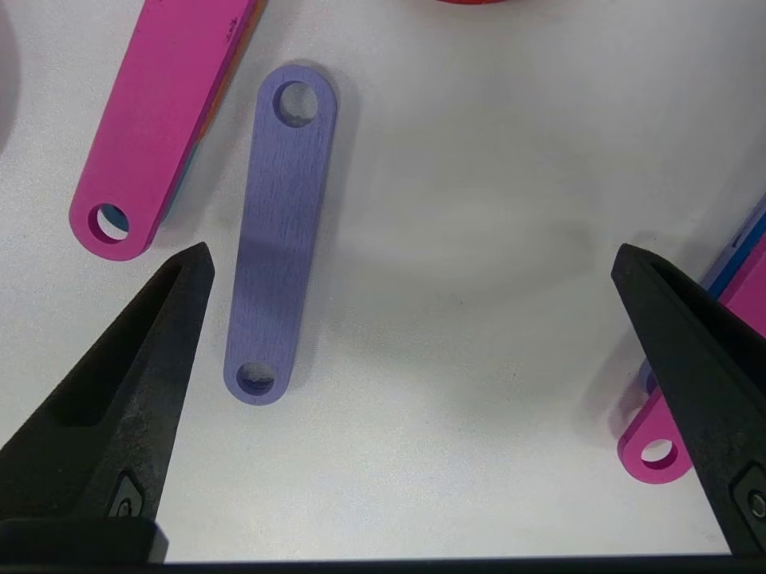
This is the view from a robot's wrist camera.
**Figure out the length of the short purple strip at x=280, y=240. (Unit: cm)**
8.8 cm

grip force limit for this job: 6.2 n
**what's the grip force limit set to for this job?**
the grip force limit is 6.2 n.

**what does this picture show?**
it shows a gripper's view of colourful flat strips with holes in their ends, lying on a pale surface.

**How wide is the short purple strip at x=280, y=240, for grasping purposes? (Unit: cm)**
1.9 cm

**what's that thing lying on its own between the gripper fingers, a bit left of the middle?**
it's a flat purple strip with rounded ends and a hole at each end.

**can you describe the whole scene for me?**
a black two-fingered gripper is open over a pale, slightly shiny surface. a purple strip with a hole at each end lies between the fingers, with stacked colourful strips at the upper left and on the right, partly behind a finger. a bit of something red peeks in at the top edge.

